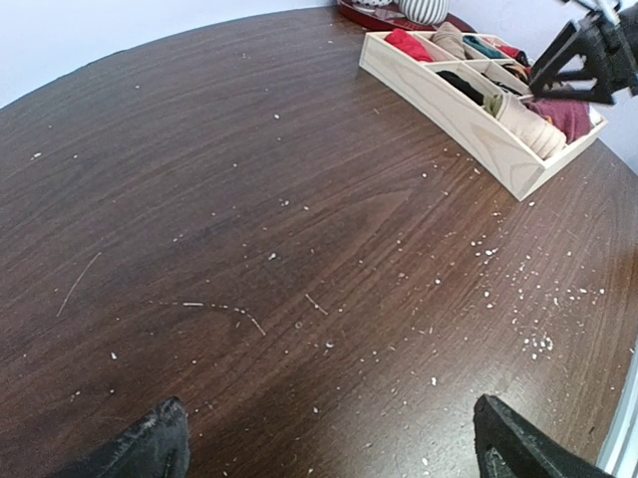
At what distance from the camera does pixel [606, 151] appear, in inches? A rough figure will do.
Close to 17 in.
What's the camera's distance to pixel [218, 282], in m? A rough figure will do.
About 0.20 m.
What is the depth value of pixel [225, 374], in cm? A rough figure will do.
The depth is 17 cm.
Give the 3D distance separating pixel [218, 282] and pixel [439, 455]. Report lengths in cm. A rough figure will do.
Close to 17 cm.
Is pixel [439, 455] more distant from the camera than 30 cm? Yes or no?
no
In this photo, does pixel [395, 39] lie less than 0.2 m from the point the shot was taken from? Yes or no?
no
